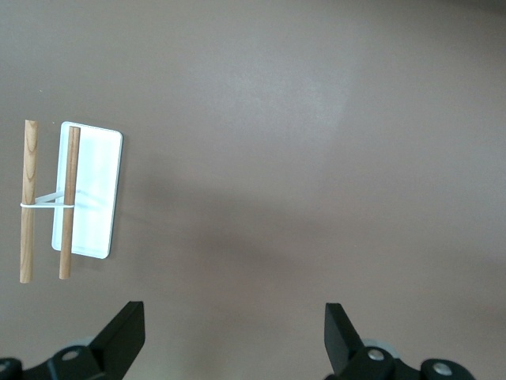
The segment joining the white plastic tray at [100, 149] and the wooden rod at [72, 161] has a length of 4.0in.
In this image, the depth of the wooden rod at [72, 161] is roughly 17.1in.
